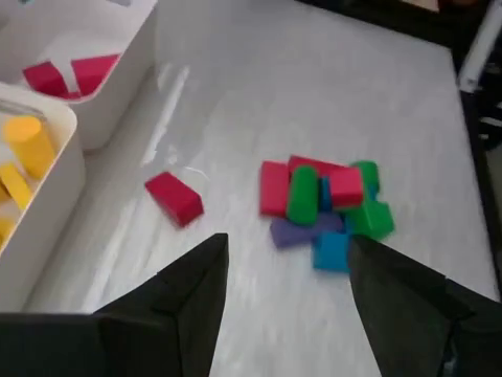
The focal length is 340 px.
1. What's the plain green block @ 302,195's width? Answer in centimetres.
Approximately 3.1cm.
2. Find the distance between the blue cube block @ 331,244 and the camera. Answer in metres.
Approximately 0.325m.
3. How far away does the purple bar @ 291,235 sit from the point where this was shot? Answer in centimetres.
Approximately 33.7cm.
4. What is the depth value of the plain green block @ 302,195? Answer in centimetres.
Approximately 33.4cm.
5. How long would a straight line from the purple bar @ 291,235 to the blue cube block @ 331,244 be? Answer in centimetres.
Approximately 3.9cm.
